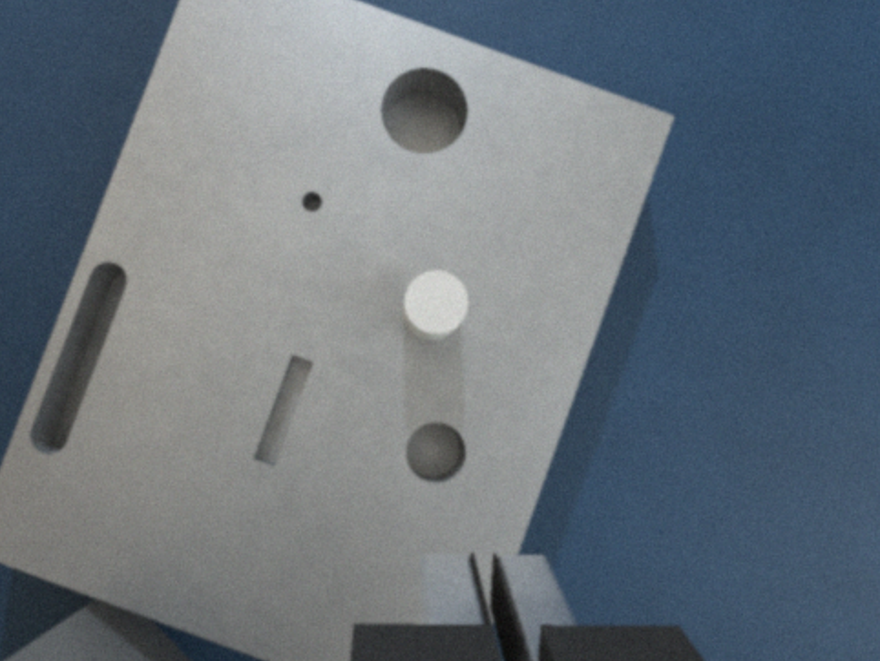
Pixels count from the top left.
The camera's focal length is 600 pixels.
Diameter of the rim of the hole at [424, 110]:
1 in
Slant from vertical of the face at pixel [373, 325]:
90°
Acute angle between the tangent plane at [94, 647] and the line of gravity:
0°
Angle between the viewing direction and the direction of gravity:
9°
